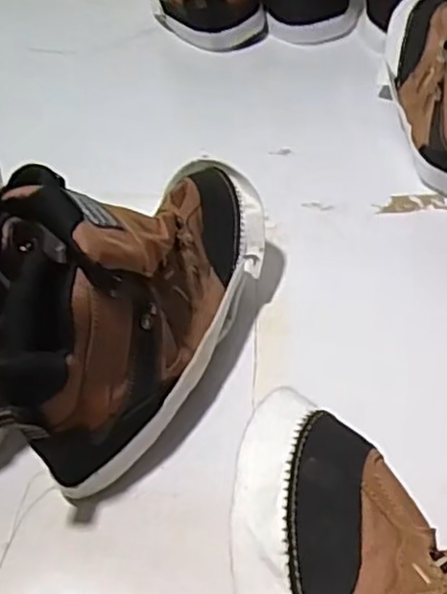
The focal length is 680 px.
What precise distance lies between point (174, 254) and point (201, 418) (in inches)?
4.80

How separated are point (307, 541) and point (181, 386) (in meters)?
0.205

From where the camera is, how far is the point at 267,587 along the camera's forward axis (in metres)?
0.283

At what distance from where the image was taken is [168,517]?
44.5cm

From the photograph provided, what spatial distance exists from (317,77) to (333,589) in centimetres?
75.8

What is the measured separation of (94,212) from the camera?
439mm

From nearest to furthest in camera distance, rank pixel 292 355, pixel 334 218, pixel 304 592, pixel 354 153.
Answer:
pixel 304 592, pixel 292 355, pixel 334 218, pixel 354 153

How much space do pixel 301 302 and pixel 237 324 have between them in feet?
0.212

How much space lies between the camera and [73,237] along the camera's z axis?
408mm

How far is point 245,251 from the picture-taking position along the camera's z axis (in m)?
0.569

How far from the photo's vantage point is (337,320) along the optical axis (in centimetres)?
57.4

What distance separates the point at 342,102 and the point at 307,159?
22.1cm

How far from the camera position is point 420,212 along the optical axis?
0.663 metres

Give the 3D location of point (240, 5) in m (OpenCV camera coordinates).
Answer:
(0.021, -0.345, 0.870)

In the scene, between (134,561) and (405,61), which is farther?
(405,61)

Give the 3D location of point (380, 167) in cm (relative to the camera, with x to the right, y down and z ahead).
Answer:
(15.8, -12.9, 70.6)

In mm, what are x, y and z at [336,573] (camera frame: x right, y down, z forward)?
(49, 120, 283)

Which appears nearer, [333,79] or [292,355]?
[292,355]

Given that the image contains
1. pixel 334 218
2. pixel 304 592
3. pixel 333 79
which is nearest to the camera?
pixel 304 592

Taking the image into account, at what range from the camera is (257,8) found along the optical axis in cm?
88.8

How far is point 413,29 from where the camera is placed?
2.581ft

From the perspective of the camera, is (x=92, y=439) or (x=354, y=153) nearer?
(x=92, y=439)

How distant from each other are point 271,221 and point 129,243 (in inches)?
9.45
